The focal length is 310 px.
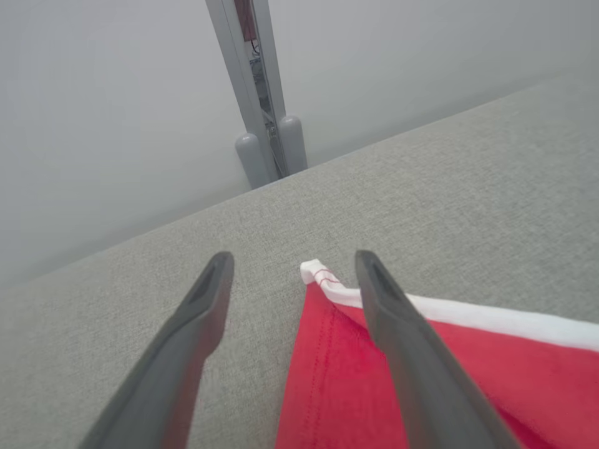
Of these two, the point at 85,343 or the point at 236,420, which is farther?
the point at 85,343

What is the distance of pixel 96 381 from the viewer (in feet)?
0.54

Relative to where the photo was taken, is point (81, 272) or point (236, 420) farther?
point (81, 272)

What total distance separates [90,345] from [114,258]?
0.07m

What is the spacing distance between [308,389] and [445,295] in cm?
9.1

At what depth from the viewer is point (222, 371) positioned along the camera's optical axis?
15.9cm

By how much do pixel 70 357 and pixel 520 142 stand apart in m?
0.35

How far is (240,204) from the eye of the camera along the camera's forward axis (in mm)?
240

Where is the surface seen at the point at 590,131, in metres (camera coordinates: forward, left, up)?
(0.237, -0.232, 0.075)

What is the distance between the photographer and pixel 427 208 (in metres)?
0.21

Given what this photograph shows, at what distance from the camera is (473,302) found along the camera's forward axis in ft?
0.54

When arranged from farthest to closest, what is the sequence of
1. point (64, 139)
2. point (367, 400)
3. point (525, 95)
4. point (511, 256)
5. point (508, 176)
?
point (64, 139) → point (525, 95) → point (508, 176) → point (511, 256) → point (367, 400)

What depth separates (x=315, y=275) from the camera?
7.12 inches

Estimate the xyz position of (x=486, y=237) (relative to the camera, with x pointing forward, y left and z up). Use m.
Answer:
(0.189, -0.117, -0.008)

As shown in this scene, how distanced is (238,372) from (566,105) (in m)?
0.34

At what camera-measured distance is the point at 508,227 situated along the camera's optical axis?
191 millimetres

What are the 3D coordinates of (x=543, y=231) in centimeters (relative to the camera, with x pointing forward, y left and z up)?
(18.7, -15.2, -0.4)

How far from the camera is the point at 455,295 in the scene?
0.17 meters

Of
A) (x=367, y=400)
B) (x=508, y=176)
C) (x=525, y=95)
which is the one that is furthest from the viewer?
(x=525, y=95)

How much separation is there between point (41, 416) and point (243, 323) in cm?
12.1

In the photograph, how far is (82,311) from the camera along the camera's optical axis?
19.7 cm

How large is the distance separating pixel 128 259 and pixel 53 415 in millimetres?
102

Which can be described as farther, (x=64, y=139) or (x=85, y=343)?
(x=64, y=139)
